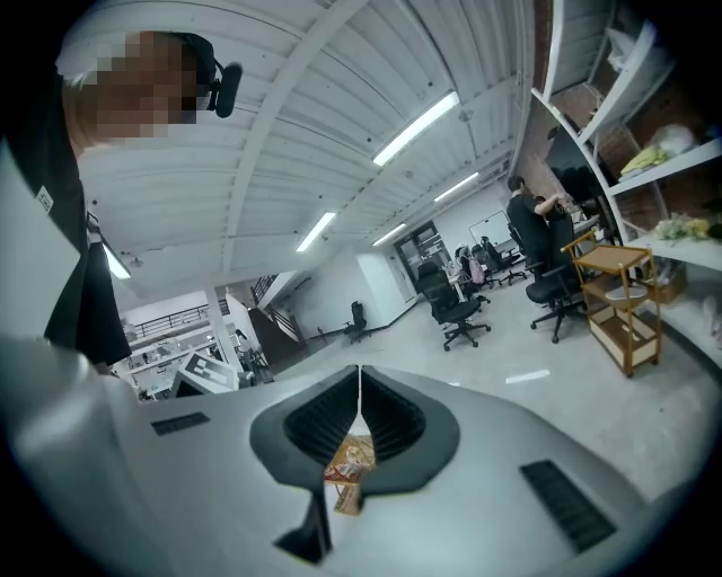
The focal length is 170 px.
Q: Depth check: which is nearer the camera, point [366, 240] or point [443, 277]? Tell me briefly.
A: It looks like point [443, 277] is nearer.
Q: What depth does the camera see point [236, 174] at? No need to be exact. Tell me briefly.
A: 1.5 metres, roughly.
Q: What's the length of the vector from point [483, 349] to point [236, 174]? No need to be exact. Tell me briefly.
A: Just about 3.4 metres.
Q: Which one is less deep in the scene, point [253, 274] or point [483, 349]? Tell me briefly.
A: Point [483, 349] is closer.
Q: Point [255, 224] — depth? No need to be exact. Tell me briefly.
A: 2.4 metres from the camera.
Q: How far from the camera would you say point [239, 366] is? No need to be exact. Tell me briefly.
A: Around 2.7 metres.
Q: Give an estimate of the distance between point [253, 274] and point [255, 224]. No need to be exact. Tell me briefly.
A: Around 1.6 metres, point to point.
